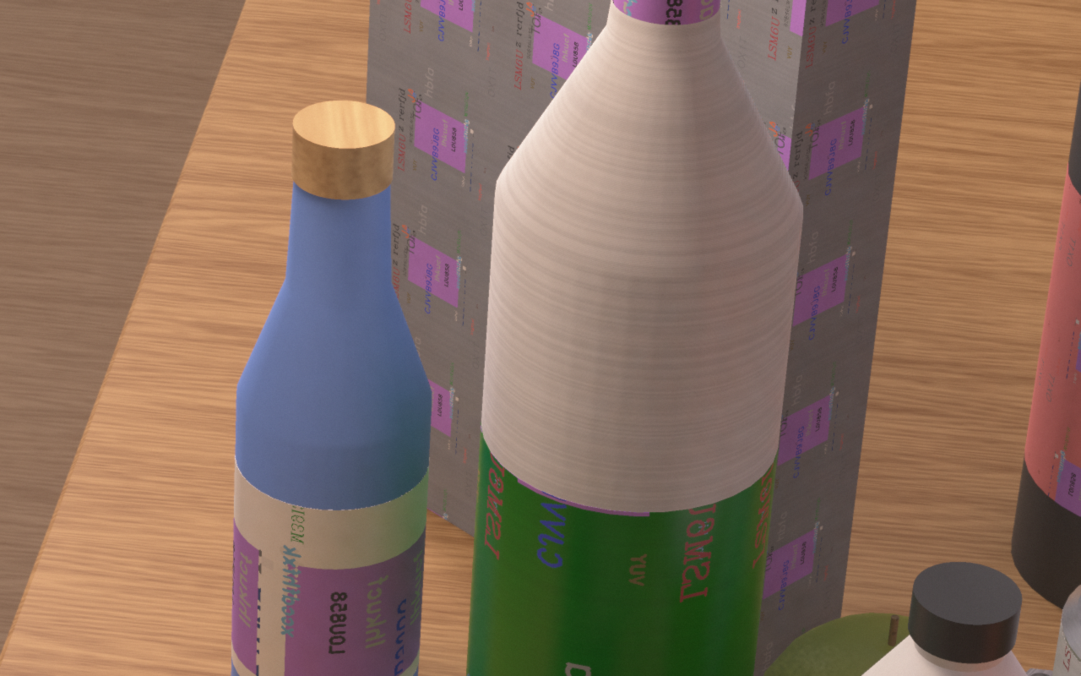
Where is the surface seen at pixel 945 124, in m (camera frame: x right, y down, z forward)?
(0.177, -0.093, 1.602)

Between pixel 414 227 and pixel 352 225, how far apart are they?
194mm

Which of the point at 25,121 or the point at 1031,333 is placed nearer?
the point at 1031,333

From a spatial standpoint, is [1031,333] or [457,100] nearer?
[457,100]

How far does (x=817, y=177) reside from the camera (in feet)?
3.75

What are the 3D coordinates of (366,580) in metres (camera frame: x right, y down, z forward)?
(-0.053, 0.075, 1.127)

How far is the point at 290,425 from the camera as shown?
1.10 m

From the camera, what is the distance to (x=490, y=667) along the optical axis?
110.0 centimetres

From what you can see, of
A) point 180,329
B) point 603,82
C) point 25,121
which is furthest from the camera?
point 25,121

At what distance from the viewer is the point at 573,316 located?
1.02 m

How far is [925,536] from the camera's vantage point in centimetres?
132.4

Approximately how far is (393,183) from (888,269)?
292 mm

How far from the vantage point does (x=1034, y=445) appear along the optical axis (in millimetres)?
1284

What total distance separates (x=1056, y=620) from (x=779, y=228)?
31.1cm

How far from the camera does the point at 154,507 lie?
4.302ft

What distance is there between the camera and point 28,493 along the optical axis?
2666 mm

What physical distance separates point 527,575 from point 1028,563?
289mm
